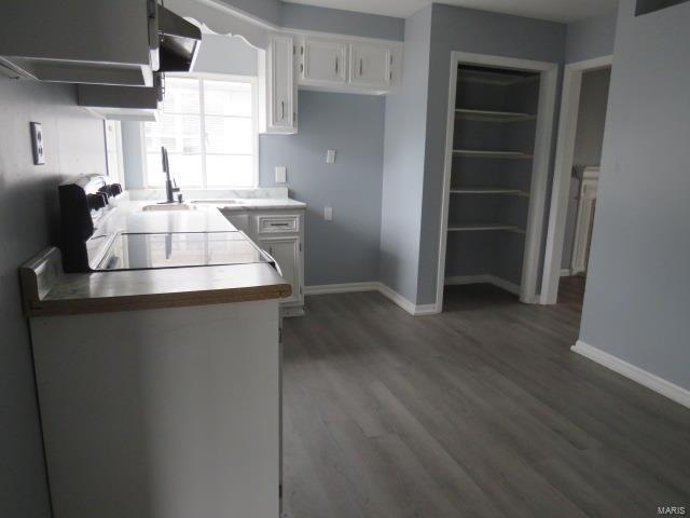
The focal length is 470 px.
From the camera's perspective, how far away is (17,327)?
113 cm

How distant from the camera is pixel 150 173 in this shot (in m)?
3.91

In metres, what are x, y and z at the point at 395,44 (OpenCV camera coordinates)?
(0.43, -1.82, 3.99)

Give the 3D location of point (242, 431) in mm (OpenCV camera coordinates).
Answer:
(-308, 514, 1404)

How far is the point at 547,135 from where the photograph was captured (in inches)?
162

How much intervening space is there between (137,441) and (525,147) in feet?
14.3

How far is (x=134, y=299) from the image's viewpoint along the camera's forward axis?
124 cm

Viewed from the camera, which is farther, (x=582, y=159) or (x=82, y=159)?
(x=582, y=159)

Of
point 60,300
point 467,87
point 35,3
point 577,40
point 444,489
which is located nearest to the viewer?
point 35,3

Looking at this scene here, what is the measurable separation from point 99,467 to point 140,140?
309 centimetres

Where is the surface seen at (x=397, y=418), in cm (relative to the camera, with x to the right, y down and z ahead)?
(27, 81, 238)

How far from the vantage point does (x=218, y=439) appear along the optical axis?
1388 mm

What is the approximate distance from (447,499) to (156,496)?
1068 millimetres

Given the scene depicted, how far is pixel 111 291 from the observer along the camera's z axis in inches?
49.8

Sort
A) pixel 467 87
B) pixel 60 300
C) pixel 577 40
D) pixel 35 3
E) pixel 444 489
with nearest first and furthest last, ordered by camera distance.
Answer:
pixel 35 3
pixel 60 300
pixel 444 489
pixel 577 40
pixel 467 87

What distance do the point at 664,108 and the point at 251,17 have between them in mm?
2756

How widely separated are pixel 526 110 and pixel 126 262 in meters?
4.24

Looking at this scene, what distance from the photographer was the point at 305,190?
14.3 feet

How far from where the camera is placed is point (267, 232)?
3.70 m

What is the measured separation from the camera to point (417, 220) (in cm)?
391

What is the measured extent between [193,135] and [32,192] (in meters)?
2.94

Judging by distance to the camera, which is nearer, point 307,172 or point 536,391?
point 536,391

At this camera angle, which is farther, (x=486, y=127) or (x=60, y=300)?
(x=486, y=127)
